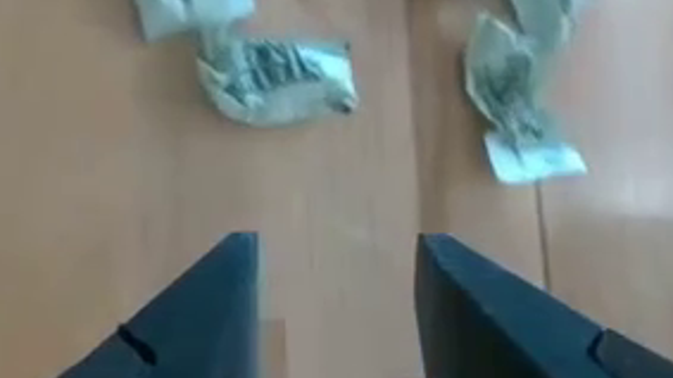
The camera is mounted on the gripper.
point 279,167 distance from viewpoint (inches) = 8
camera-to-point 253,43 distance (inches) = 8
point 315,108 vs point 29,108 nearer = point 29,108
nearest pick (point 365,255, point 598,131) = point 365,255
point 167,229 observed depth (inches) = 7
